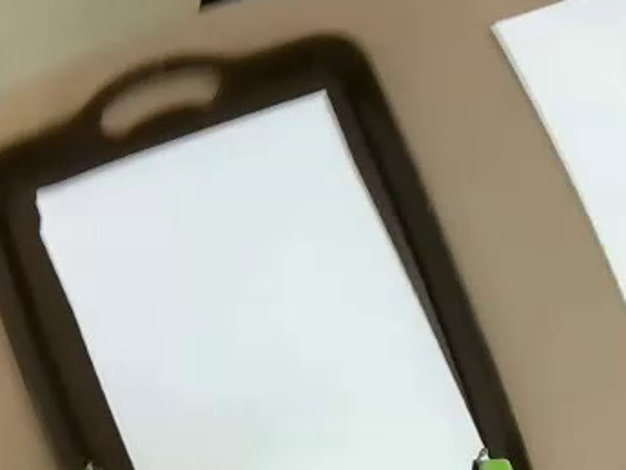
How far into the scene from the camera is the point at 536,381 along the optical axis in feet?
1.49

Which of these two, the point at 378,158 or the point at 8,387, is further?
the point at 378,158

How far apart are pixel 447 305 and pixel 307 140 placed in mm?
148

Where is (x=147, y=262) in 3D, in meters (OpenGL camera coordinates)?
(-0.107, -0.017, -0.416)

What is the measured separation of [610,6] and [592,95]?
9.8cm

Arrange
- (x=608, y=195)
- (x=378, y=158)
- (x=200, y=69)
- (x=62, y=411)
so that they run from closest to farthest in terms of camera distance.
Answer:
(x=62, y=411) < (x=200, y=69) < (x=378, y=158) < (x=608, y=195)

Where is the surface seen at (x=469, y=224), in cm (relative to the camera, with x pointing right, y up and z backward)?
(11.3, 0.9, -46.5)

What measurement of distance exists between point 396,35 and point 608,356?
295 mm

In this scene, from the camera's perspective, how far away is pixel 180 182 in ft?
1.41

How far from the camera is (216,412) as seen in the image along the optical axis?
408 mm

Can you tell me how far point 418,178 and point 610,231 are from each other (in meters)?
0.18

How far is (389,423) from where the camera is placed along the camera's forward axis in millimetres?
427

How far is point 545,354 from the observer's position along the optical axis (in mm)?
459

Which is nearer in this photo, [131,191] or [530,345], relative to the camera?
[131,191]

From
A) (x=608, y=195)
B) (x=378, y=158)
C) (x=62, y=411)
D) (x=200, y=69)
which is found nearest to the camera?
(x=62, y=411)

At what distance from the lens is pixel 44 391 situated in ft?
1.24

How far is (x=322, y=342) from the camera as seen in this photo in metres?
0.43

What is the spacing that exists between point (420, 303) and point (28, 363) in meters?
0.26

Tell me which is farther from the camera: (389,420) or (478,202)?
(478,202)

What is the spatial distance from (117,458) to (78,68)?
269 millimetres

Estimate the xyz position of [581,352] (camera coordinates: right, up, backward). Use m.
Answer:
(0.205, -0.087, -0.465)

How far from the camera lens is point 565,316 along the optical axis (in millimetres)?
467

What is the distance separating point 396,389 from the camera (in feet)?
1.42
